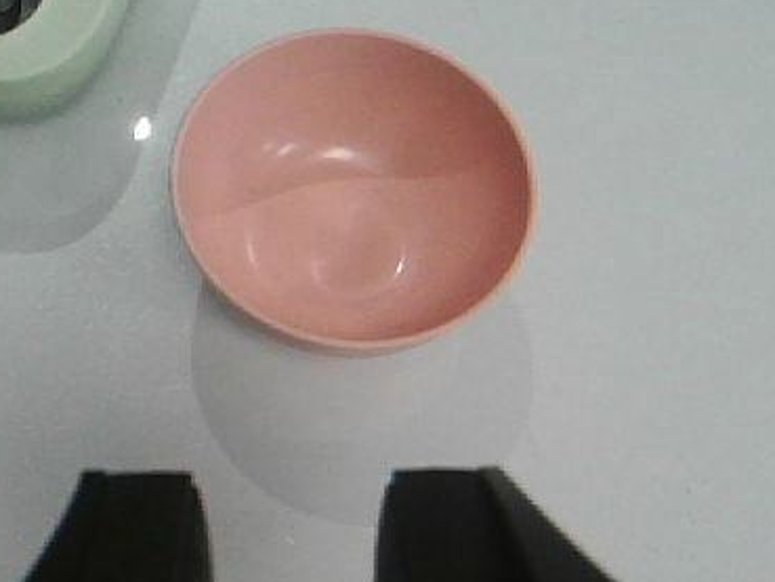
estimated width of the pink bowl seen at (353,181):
13.5 centimetres
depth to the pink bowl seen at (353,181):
42.6 centimetres
